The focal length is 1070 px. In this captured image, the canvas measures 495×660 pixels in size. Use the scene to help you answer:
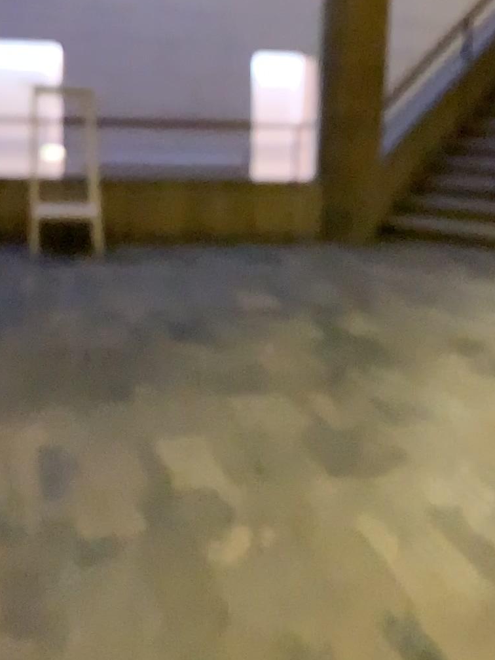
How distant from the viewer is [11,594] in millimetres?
2850

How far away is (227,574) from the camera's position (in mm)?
2987

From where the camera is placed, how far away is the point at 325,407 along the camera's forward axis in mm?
4496

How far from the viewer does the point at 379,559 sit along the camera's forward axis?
3101mm

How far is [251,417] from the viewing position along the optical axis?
4.34 meters

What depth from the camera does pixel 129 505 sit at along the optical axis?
3.44 meters

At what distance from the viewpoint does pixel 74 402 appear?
4.44 m

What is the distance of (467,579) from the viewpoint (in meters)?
2.99

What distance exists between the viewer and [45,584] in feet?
9.55
